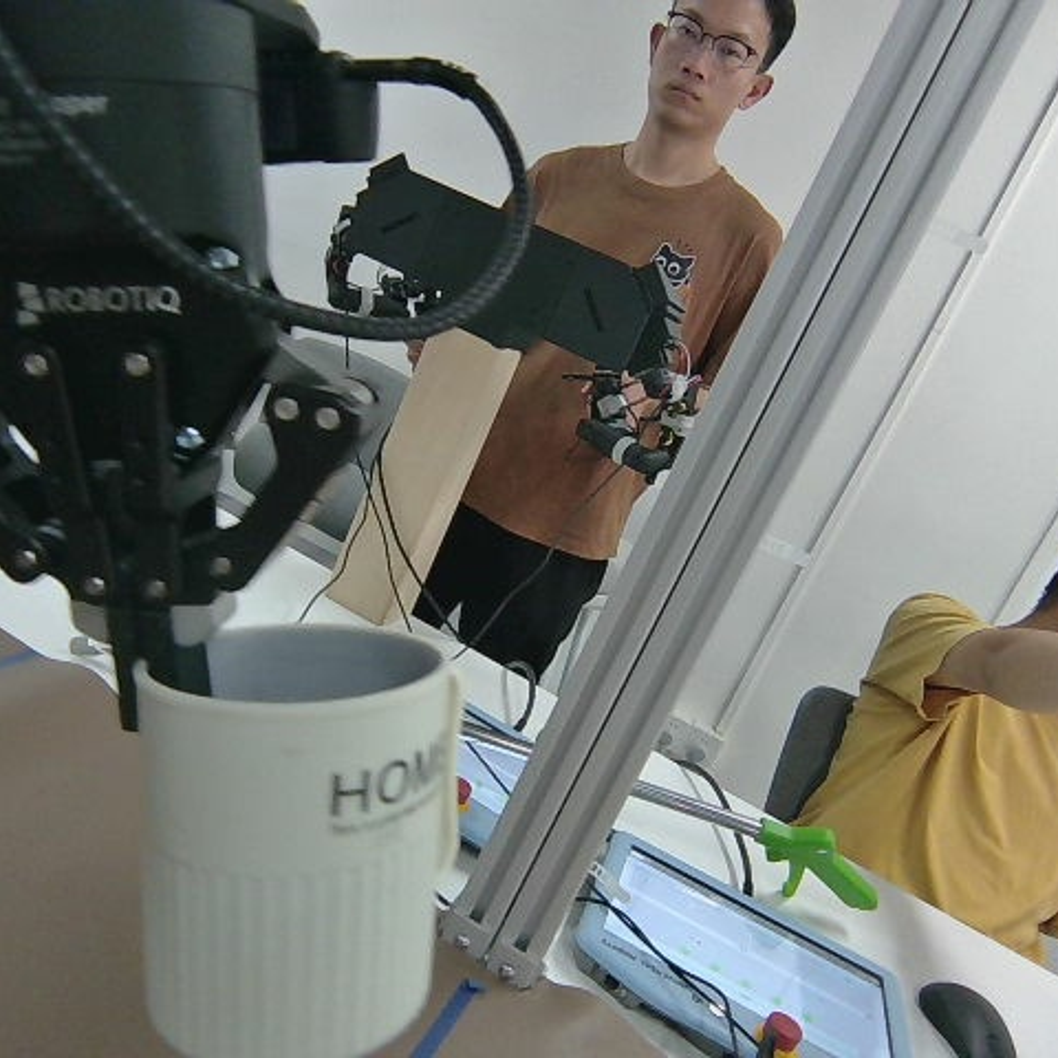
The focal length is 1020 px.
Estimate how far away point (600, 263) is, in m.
1.191
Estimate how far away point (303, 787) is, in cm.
26.1
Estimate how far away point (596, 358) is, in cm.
120.2
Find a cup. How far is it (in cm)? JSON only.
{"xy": [298, 783], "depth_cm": 26.1}
